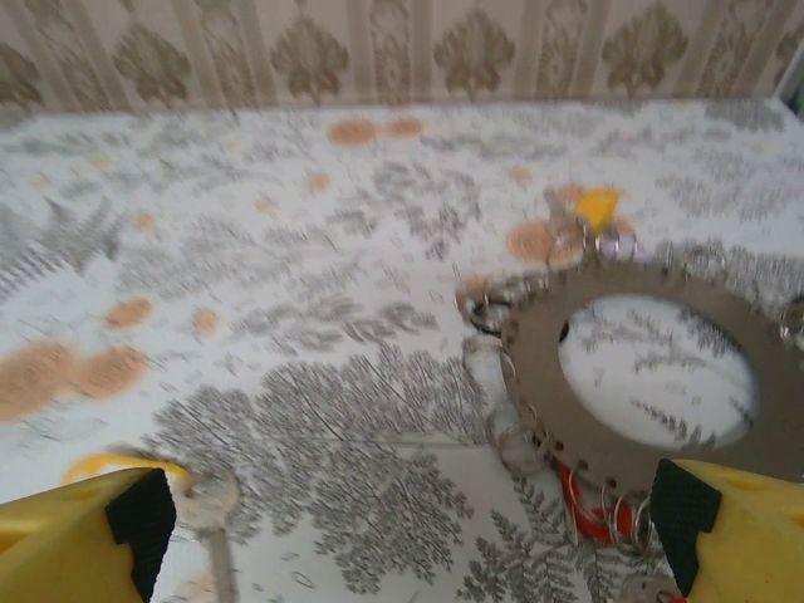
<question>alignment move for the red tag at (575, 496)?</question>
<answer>0.065 metres to the right; 0.075 metres down.</answer>
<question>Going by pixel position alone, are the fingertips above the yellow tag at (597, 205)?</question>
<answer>No.</answer>
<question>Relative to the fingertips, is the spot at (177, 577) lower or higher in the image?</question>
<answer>Lower.</answer>
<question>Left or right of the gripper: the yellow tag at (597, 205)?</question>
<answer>Right.</answer>
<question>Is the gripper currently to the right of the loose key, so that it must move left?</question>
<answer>Yes.</answer>
